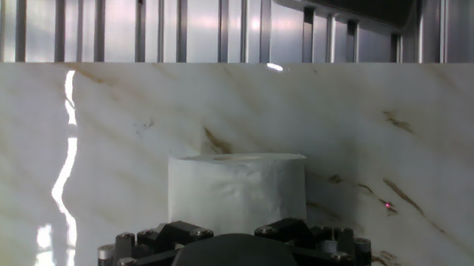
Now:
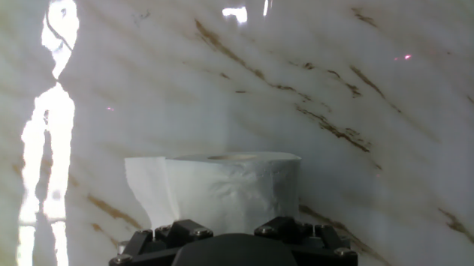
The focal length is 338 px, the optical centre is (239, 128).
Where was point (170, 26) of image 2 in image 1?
[177, 135]
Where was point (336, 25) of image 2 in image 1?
[367, 131]
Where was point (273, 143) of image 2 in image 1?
out of view
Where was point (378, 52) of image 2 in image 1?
[416, 163]
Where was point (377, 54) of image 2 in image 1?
[415, 164]
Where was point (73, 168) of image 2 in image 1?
out of view
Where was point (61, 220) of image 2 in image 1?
out of view
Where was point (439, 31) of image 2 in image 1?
out of view
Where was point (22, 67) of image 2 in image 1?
[13, 183]
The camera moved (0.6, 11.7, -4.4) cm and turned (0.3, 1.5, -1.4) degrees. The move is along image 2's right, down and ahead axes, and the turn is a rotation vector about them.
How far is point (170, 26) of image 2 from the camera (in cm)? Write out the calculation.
Match in image 1: (177, 135)
Lens distortion: small
Corrected for the turn = (177, 135) rotated by (-0.3, -1.5, 1.4) degrees = (168, 135)
Disparity in y = 135 − 26 = 109 px
Pixels from centre = 135 − 128 = 7 px
Depth = (focal length × move down − pixels from centre × move ahead) / disparity = (338 × 11.7 − 7 × (-4.4)) / 109 = (3954.6 − (-30.8)) / 109 = 3985.4 / 109 = 36.6 cm
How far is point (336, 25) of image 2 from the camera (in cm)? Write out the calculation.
Match in image 1: (367, 131)
Lens distortion: small
Corrected for the turn = (367, 131) rotated by (-0.3, -1.5, 1.4) degrees = (357, 136)
Disparity in y = 136 − 25 = 111 px
Pixels from centre = 136 − 128 = 8 px
Depth = (focal length × move down − pixels from centre × move ahead) / disparity = (338 × 11.7 − 8 × (-4.4)) / 111 = (3954.6 − (-35.2)) / 111 = 3989.8 / 111 = 35.9 cm
